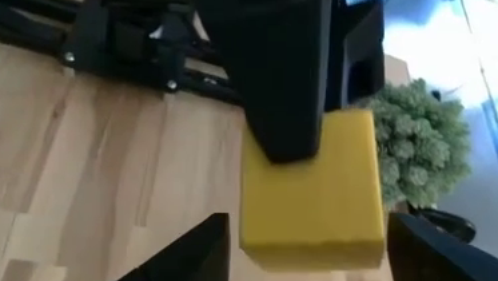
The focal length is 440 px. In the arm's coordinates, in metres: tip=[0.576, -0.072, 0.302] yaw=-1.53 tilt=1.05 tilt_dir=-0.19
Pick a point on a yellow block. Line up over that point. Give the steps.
Yellow block: pixel (311, 226)
Spot straight below the gripper: (316, 229)
Gap right in the image: about -0.006 m
Gap up in the image: about -0.004 m
Image right, in the arm's axes = (cos(yaw), sin(yaw)) = (cos(-1.53), sin(-1.53)) = (0.041, -0.999)
Image up, in the arm's axes = (-sin(yaw), cos(yaw)) = (0.999, 0.041)
Move = gap right * image right + gap up * image up = -0.006 * (0.041, -0.999) + (-0.004) * (0.999, 0.041) = (-0.004, 0.006) m
New position = tip + move = (0.576, -0.072) + (-0.004, 0.006) = (0.572, -0.066) m
Length of the move = sqrt((-0.004)^2 + 0.006^2) = 0.007 m
Already lined up (within 0.02 m)? 0.007 < 0.02, so yes
